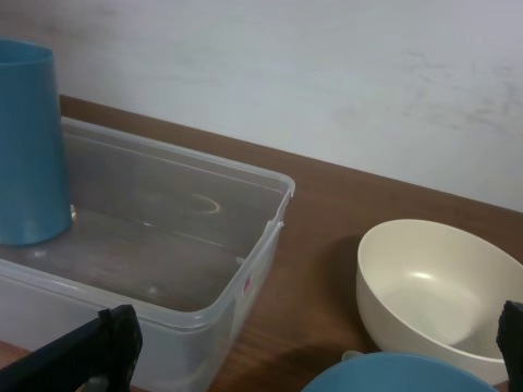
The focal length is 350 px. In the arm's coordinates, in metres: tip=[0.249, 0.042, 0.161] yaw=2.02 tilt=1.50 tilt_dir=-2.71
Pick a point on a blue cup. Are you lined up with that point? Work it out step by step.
Blue cup: pixel (16, 178)
Where the gripper would land if lowered vertically: below the image
Error right in the image ≈ -0.234 m
Error up in the image ≈ 0.196 m
Image right, in the arm's axes = (cos(yaw), sin(yaw)) = (cos(2.02), sin(2.02)) = (-0.434, 0.901)
Image up, in the arm's axes = (-sin(yaw), cos(yaw)) = (-0.901, -0.434)
Move = error right · image right + error up · image up = -0.234 · (-0.434, 0.901) + 0.196 · (-0.901, -0.434) = (-0.075, -0.296) m
Goal = tip + move = (0.249, 0.042) + (-0.075, -0.296) = (0.174, -0.254) m
Distance to move = √((-0.075)² + (-0.296)²) = 0.305 m
Lined up (within 0.02 m)? 0.305 ≥ 0.02, so no
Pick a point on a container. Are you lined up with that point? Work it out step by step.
Container: pixel (165, 249)
Where the gripper would land if lowered vertically: below the image
Error right in the image ≈ -0.124 m
Error up in the image ≈ 0.226 m
Image right, in the arm's axes = (cos(yaw), sin(yaw)) = (cos(2.02), sin(2.02)) = (-0.434, 0.901)
Image up, in the arm's axes = (-sin(yaw), cos(yaw)) = (-0.901, -0.434)
Move = error right · image right + error up · image up = -0.124 · (-0.434, 0.901) + 0.226 · (-0.901, -0.434) = (-0.150, -0.210) m
Goal = tip + move = (0.249, 0.042) + (-0.150, -0.210) = (0.099, -0.168) m
Distance to move = √((-0.150)² + (-0.210)²) = 0.258 m
Lined up (within 0.02 m)? 0.258 ≥ 0.02, so no
